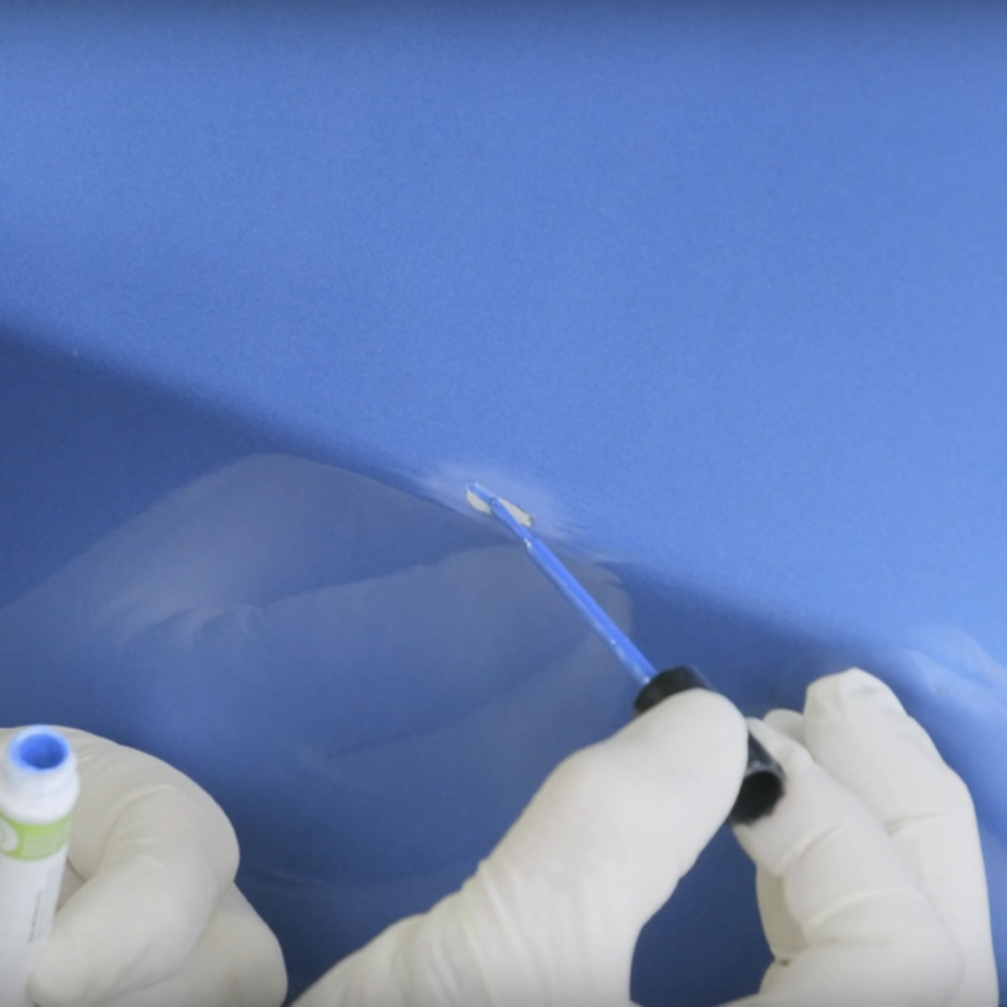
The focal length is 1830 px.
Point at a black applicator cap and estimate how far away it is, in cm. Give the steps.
Location: (759, 757)
Edges: (658, 675), (774, 806)
Apparent size = sqrt((774 - 658)^2 + (806 - 675)^2) = 175 px
True size: about 2.9 cm
Distance = focal length * true size / apparent size = 1830 * 2.9 / 175 = 30.3 cm
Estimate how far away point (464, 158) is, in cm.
34.6
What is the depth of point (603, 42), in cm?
32.7
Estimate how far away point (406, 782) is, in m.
0.349
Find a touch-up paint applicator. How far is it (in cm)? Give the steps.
Location: (633, 658)
Edges: (472, 484), (774, 806)
Apparent size = sqrt((774 - 472)^2 + (806 - 484)^2) = 441 px
True size: about 7.7 cm
Distance = focal length * true size / apparent size = 1830 * 7.7 / 441 = 32.0 cm
